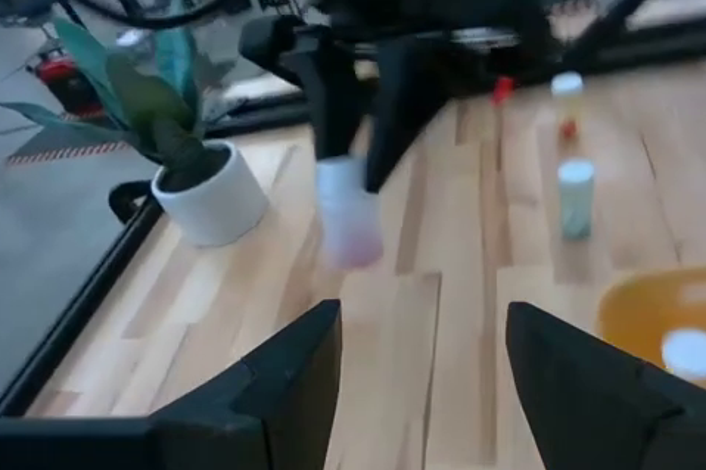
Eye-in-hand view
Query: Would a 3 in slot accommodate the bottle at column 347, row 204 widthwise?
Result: yep
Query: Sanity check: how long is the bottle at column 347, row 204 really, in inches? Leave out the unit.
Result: 2.4
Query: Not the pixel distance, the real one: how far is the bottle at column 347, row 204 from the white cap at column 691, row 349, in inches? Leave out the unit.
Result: 7.4
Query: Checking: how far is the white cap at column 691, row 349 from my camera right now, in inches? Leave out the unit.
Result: 9.2
